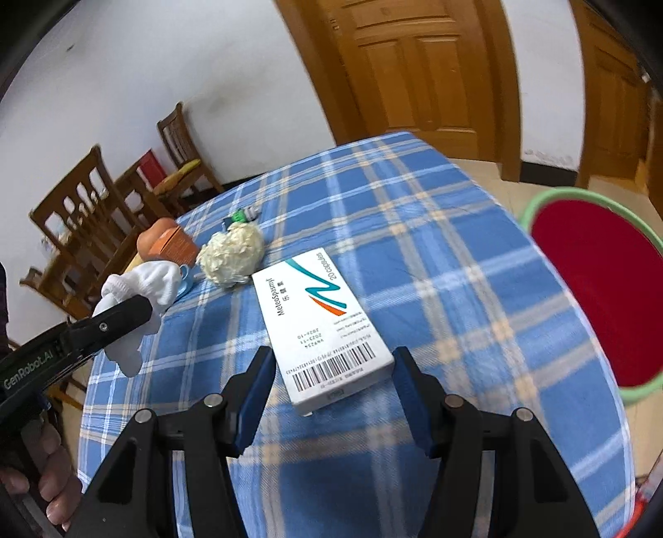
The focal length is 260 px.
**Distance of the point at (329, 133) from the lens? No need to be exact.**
Looking through the camera, the point at (329, 133) is about 1.19m away.

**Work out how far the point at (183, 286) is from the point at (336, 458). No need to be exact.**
In the real scene, the point at (183, 286) and the point at (336, 458) are separated by 0.23m, point to point.

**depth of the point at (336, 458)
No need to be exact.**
In camera coordinates, the point at (336, 458) has a depth of 0.11m.

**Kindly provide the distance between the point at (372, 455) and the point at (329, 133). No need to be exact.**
The actual distance between the point at (372, 455) and the point at (329, 133) is close to 1.42m.

